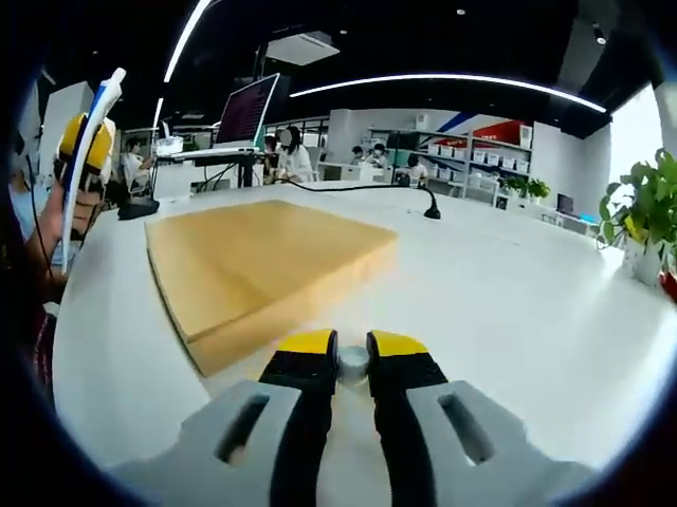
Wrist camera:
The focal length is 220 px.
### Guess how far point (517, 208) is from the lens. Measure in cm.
232.9 centimetres

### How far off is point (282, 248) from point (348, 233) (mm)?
76 millimetres

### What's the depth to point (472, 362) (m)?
0.105 metres

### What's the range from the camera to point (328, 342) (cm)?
9.3 centimetres

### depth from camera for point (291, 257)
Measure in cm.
16.7 centimetres

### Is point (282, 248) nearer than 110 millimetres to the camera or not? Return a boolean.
false

